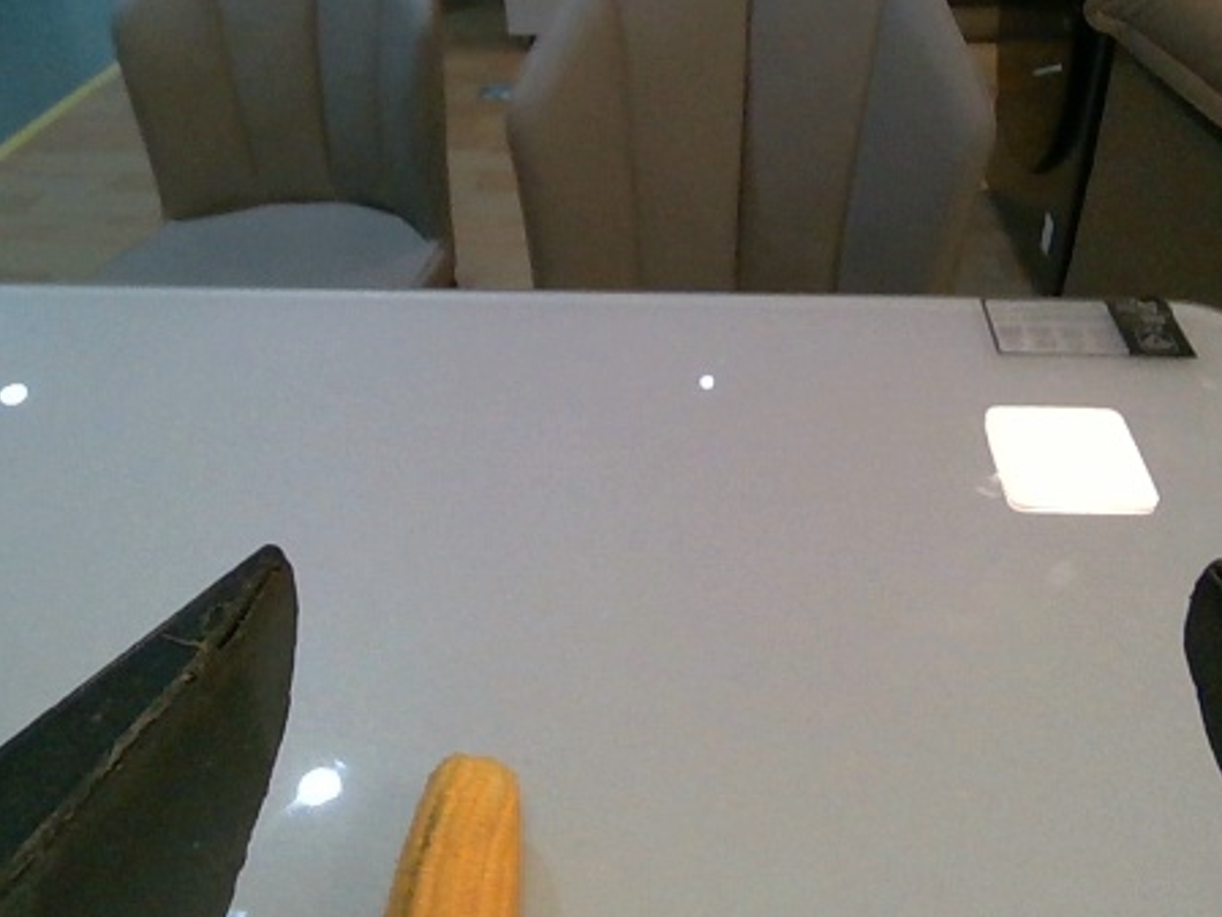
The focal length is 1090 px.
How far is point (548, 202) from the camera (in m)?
1.019
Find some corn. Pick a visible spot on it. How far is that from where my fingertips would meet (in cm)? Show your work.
Where the fingertips would meet: pixel (736, 593), depth ~ 10.0 cm
Corn: pixel (455, 877), depth ~ 36.6 cm
Forward = object depth - fingertip depth = 36.6 - 10.0 = 26.6 cm
Right of the fingertips ~ -7.4 cm
Down from the fingertips ~ 15.7 cm
Distance = sqrt(forward**2 + right**2 + down**2) = sqrt(26.6**2 + (-7.4)**2 + 15.7**2) = 31.8 cm
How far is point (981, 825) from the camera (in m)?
0.457
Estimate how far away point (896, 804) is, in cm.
46.6
